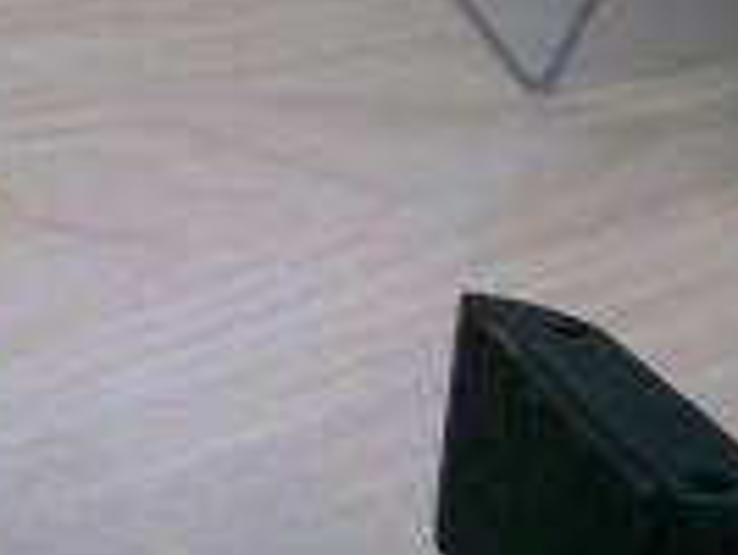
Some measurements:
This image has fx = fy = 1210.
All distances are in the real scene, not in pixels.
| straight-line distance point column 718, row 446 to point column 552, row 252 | 0.117m |
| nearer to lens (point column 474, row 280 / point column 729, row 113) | Point column 474, row 280 |
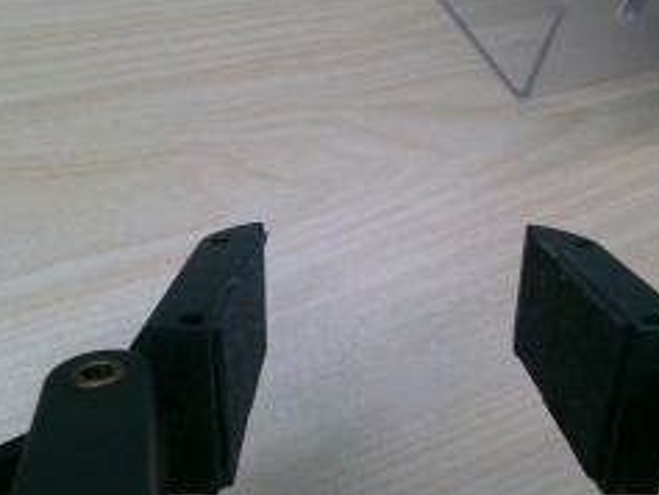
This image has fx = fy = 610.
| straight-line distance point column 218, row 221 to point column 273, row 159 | 0.027m |
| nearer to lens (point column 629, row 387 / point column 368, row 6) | Point column 629, row 387 |
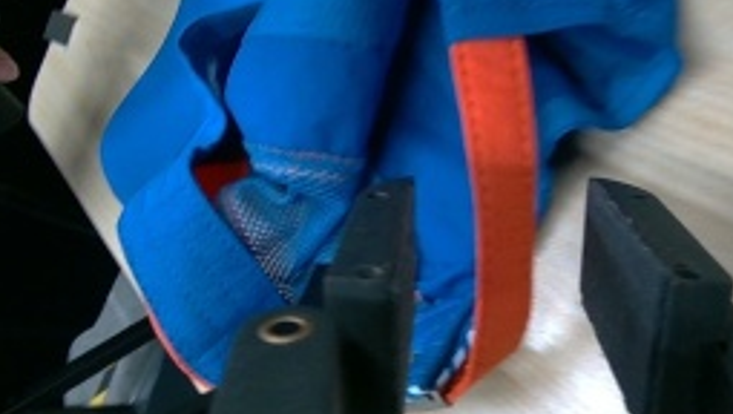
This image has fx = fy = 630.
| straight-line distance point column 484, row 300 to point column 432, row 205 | 0.047m |
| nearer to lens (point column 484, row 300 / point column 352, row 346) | Point column 352, row 346 |
